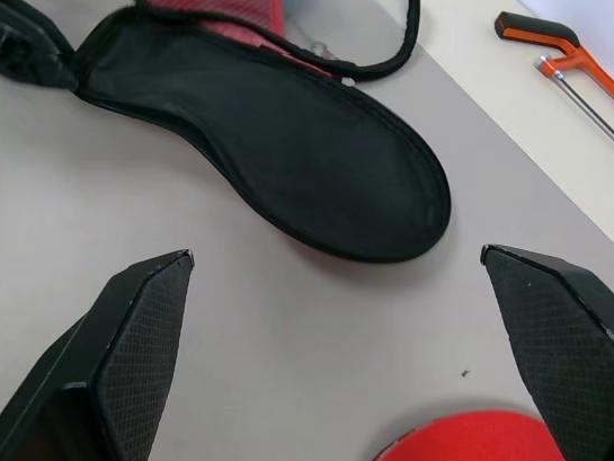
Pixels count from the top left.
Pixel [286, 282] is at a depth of 0.212 meters.
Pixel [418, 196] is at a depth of 0.259 meters.
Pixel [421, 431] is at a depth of 0.185 meters.
